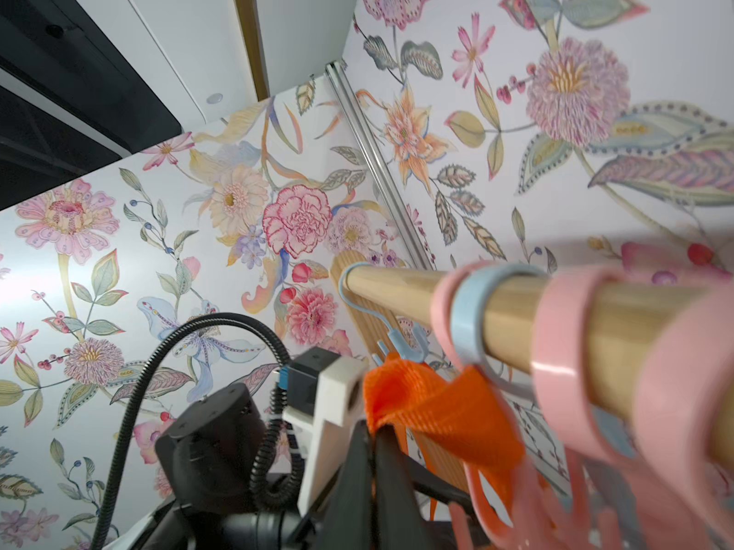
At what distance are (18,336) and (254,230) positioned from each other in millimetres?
471

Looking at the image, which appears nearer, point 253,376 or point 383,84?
point 383,84

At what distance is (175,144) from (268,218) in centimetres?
23.0

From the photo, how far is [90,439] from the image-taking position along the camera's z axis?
641 mm

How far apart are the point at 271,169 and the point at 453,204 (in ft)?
1.347

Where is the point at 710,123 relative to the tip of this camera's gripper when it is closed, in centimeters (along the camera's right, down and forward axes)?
(24.3, -14.8, 11.5)

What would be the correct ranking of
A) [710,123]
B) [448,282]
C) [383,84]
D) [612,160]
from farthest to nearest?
1. [383,84]
2. [612,160]
3. [710,123]
4. [448,282]

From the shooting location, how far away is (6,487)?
2.005 ft

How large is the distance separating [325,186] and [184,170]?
0.973 ft

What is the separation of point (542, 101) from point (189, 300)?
703 mm

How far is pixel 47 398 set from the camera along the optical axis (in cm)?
62.0

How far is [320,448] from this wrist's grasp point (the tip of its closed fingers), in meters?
0.106

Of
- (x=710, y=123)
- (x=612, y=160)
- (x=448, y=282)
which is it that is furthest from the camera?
(x=612, y=160)

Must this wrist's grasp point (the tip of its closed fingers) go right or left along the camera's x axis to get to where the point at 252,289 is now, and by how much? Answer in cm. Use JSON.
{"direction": "left", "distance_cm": 25.9}

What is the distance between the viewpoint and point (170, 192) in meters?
0.648

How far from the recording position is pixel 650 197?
0.267m

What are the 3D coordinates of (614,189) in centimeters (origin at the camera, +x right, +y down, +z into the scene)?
(23.9, -7.7, 29.0)

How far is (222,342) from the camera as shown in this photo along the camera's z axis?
68.9cm

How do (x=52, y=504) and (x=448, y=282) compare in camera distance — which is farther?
(x=52, y=504)

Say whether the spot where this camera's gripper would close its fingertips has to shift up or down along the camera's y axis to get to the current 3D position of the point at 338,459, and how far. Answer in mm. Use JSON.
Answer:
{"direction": "down", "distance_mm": 62}

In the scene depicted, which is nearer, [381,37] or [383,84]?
[381,37]

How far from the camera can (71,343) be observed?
2.048 ft

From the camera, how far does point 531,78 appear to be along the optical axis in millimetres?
311

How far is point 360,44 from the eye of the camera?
1.882 feet

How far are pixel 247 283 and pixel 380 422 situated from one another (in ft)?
2.178

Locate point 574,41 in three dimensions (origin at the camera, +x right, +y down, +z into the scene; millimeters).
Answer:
(183, -192, 261)

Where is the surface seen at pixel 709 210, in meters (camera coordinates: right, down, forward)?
(0.270, -0.048, 0.236)
